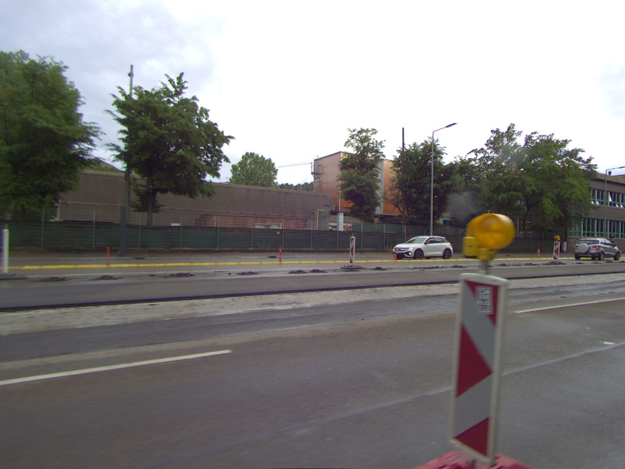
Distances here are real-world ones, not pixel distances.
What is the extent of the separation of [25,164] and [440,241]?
24635mm

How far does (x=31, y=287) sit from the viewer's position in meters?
8.64

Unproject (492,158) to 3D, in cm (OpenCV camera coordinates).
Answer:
(2056, -834, 4409)

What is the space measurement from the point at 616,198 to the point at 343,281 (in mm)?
64043

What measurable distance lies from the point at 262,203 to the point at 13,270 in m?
38.4

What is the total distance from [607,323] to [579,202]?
4714 centimetres

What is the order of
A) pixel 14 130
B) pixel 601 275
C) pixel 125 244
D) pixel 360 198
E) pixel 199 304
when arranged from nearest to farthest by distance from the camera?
pixel 199 304 → pixel 601 275 → pixel 14 130 → pixel 125 244 → pixel 360 198

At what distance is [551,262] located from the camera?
19471 millimetres

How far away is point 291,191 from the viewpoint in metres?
52.3

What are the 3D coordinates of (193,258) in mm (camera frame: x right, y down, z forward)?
(-5877, 1157, 18875)

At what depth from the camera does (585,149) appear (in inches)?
1790

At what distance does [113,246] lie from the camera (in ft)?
76.2

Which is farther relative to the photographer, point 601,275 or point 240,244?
point 240,244

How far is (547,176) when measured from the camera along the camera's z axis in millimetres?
45543

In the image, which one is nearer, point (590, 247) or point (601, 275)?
point (601, 275)

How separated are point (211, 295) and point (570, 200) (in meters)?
49.4

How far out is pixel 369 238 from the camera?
33595 millimetres

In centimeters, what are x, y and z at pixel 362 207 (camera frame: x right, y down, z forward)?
(455, -234, 3497)

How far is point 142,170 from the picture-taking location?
1024 inches

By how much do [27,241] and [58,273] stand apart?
1268 cm

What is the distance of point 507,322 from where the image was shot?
686 centimetres

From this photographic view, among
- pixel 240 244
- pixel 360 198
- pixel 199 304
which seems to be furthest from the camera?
pixel 360 198

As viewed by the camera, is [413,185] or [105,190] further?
[105,190]
